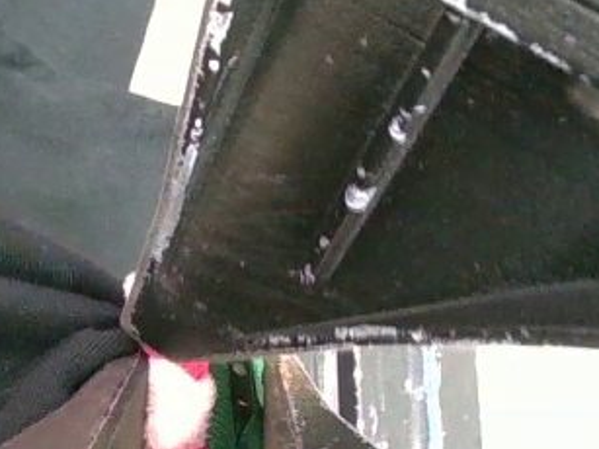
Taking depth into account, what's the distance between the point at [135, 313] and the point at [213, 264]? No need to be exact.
2cm

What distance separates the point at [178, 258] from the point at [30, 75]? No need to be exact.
14cm

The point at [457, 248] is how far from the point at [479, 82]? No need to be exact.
2cm

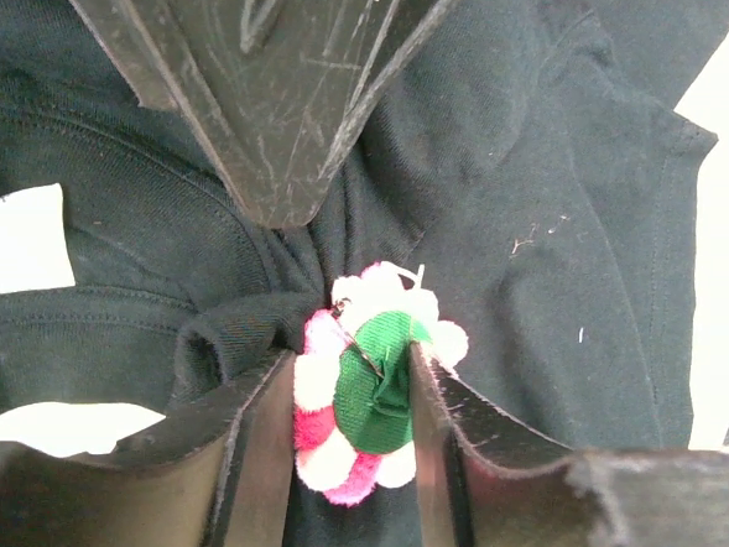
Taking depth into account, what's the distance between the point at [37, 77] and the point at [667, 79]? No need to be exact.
22cm

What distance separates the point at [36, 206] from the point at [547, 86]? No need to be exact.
15cm

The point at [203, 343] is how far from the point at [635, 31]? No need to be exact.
19cm

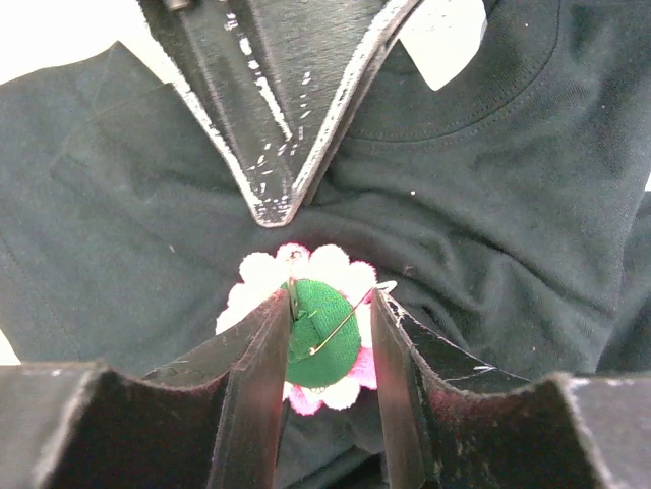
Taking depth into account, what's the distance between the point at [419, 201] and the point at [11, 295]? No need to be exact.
17cm

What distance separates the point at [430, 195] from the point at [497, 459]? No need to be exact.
12cm

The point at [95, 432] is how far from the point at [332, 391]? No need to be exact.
13cm

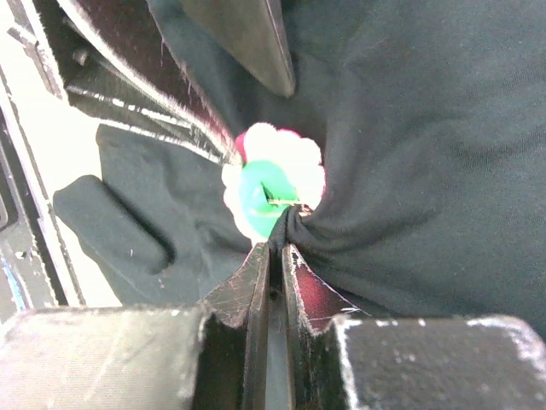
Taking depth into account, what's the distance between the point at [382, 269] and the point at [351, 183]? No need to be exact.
5cm

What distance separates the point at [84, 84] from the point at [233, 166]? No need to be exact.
7cm

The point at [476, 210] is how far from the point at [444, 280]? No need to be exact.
4cm

